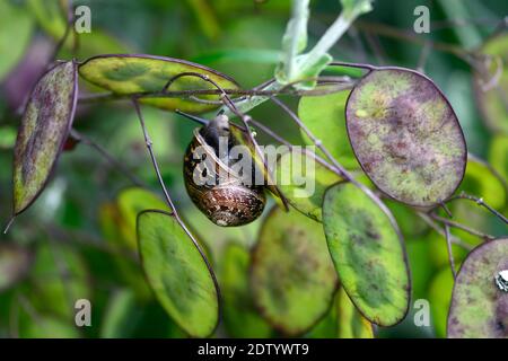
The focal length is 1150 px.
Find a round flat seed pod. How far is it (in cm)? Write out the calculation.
Location: (43, 132)
Endpoints: (17, 213), (68, 61)
Size in pixels = sqrt((68 - 17)^2 + (213 - 61)^2) = 160 px
True size ≈ 4.8 cm
Distance = focal length * true size / size in pixels = 1150 * 4.8 / 160 = 34.5 cm
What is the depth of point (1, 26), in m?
0.480
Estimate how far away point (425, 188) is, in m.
0.348
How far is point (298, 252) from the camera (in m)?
0.407
